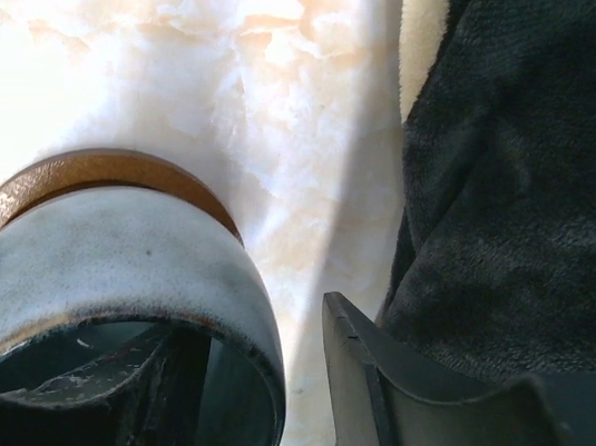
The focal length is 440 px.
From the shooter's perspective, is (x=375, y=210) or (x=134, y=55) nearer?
(x=134, y=55)

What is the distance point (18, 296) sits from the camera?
0.083m

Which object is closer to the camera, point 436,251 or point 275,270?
point 436,251

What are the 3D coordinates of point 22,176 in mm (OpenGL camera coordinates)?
(-97, 17, -149)

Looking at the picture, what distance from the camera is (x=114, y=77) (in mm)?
154

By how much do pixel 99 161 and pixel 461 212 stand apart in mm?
133

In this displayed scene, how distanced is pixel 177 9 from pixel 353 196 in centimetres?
10.8

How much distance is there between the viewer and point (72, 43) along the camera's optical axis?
0.480 ft

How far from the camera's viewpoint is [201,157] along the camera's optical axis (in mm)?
175

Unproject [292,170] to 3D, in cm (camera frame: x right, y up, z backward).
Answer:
(-0.3, 2.3, -19.1)

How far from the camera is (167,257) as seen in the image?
0.312 ft

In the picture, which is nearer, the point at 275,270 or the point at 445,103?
the point at 445,103

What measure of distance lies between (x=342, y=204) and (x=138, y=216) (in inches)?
4.70

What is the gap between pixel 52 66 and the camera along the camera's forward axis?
0.146 meters

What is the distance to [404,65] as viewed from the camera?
170mm

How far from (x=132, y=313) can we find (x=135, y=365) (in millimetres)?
10

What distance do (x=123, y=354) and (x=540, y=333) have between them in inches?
4.37

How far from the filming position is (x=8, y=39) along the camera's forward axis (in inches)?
5.48

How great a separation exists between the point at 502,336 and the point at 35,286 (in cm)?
12.9

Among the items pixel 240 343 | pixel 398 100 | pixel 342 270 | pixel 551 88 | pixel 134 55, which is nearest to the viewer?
pixel 240 343

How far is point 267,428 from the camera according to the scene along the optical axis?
112mm

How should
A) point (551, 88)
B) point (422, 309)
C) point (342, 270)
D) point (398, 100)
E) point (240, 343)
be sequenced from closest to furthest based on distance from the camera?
point (240, 343) < point (551, 88) < point (422, 309) < point (398, 100) < point (342, 270)

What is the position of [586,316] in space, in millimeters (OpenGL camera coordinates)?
(74, -24, -114)
